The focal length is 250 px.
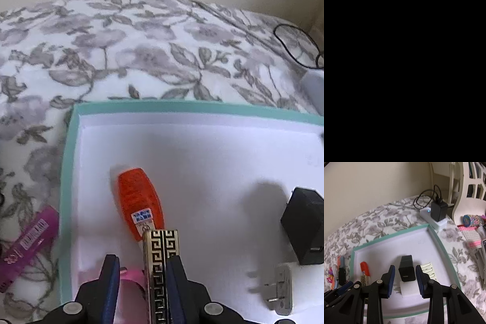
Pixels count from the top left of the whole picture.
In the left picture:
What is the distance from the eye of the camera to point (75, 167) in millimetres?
181

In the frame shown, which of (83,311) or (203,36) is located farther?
(203,36)

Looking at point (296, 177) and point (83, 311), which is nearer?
point (83, 311)

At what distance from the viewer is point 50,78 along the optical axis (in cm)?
24.4

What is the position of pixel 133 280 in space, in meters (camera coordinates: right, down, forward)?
(-0.017, 0.075, 0.144)

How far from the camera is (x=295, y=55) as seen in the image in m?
0.35

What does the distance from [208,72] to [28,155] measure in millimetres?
213

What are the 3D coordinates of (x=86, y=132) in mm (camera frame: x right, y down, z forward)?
(-67, -28, 213)

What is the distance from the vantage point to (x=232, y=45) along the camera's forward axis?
319 millimetres

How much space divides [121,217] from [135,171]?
3.7 centimetres

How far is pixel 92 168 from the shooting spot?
19.8 cm

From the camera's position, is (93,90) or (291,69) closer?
(93,90)

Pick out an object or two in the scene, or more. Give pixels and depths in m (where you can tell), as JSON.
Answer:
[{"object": "purple tube", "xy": [28, 248], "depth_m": 0.152}, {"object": "orange bottle", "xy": [135, 204], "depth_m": 0.168}, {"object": "gold-and-black patterned bar", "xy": [162, 292]}, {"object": "grey floral cover", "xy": [96, 48], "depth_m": 0.277}]

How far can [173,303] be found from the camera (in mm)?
85

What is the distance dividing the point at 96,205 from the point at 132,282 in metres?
0.07

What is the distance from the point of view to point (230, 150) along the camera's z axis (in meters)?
0.23

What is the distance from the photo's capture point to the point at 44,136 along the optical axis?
0.21 meters

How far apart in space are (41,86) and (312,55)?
44.9 centimetres
